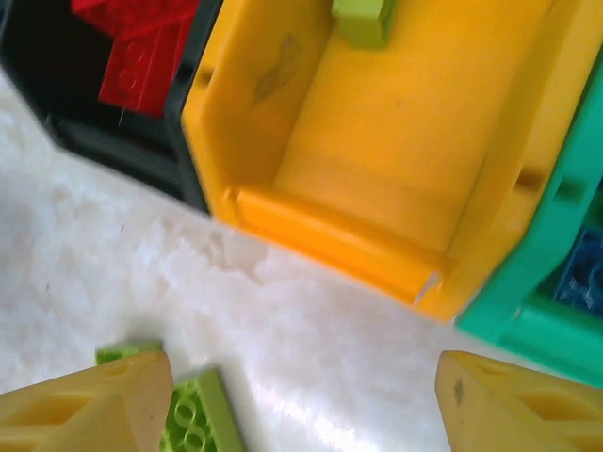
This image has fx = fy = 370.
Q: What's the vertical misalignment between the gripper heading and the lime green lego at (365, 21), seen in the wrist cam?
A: 8.5 centimetres up
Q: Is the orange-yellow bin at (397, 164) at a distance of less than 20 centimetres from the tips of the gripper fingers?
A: yes
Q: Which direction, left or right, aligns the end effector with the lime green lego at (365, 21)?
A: right
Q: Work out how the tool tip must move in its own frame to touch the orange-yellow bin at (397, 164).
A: 4.8 centimetres right; 2.1 centimetres up; 11.5 centimetres forward
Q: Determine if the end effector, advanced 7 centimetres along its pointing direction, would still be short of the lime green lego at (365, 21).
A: yes
